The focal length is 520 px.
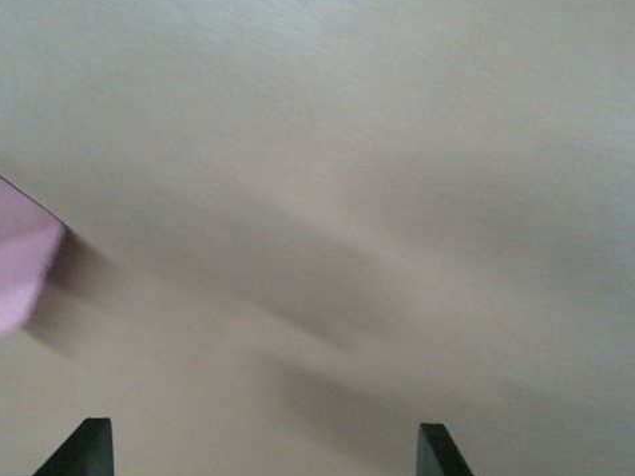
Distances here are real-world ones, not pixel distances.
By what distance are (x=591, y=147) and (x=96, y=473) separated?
0.594 feet

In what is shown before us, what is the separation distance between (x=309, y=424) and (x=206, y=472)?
0.062m

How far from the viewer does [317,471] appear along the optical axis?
0.229 metres

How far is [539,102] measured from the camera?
17.4cm

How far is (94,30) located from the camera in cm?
19.9

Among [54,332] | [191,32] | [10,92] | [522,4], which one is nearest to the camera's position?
[522,4]

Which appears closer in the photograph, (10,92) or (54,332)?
(10,92)

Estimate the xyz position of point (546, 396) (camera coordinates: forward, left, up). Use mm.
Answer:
(199, -87, -61)

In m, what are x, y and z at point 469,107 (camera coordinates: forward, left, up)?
(0.179, -0.052, 0.044)

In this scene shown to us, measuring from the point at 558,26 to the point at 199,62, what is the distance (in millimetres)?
123

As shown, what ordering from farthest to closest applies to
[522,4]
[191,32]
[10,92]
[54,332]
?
[54,332] > [10,92] > [191,32] > [522,4]

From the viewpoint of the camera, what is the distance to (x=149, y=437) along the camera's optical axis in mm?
245

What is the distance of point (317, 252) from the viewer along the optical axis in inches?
7.99

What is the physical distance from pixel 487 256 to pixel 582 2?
86 millimetres

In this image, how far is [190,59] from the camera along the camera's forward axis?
19.4cm

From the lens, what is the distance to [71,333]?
239 millimetres

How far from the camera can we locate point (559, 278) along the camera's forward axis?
18.7 centimetres

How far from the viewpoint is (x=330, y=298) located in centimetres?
20.7

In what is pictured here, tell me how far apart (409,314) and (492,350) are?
0.111 ft

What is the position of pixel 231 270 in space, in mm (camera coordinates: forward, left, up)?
(213, 35, -14)

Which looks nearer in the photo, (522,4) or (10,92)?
(522,4)

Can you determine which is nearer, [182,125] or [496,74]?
[496,74]

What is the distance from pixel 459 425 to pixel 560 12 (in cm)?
15.4
